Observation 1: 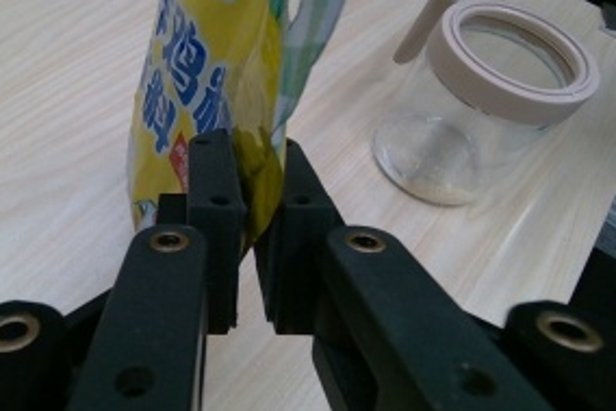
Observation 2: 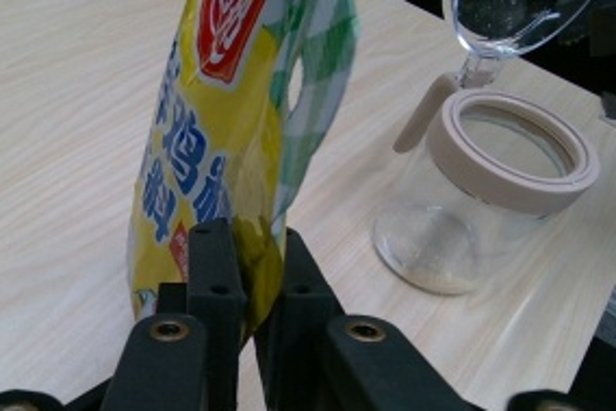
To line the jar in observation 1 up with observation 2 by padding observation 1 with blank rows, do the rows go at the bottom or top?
top
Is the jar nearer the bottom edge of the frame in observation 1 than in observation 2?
no
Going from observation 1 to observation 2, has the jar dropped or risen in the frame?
dropped
